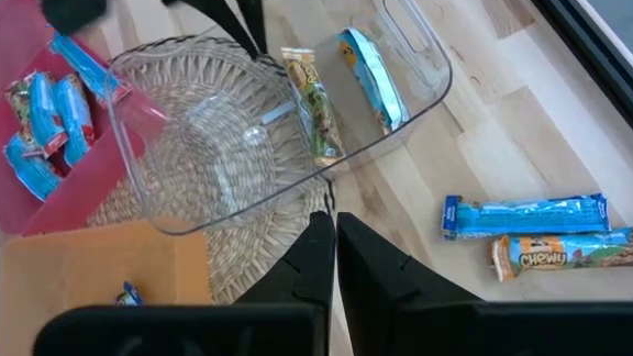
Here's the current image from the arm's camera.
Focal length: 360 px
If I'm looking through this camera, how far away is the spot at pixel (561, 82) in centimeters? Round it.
34 cm
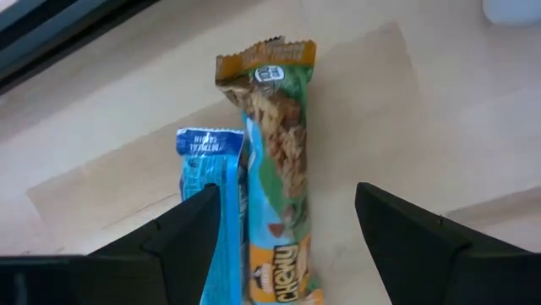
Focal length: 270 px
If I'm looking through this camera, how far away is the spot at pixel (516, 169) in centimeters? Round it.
11 cm
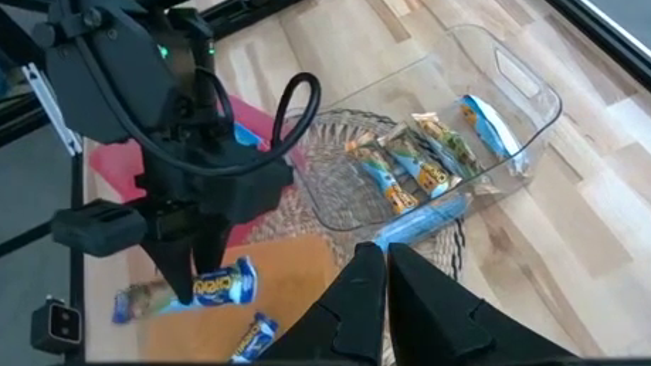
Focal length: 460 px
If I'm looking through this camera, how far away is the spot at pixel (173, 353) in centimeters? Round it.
51 cm
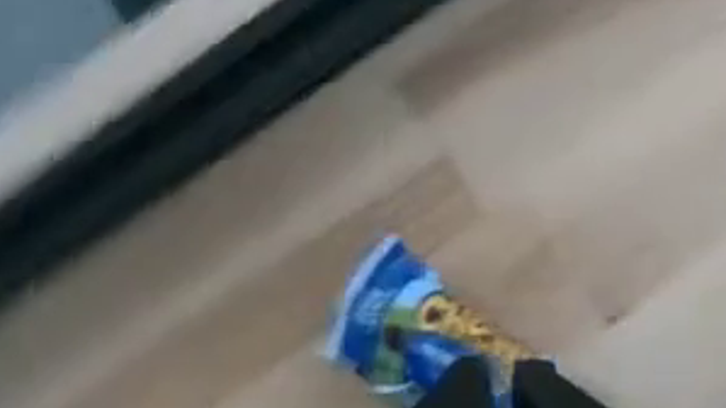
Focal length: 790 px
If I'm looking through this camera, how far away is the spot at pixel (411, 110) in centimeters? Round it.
21 cm
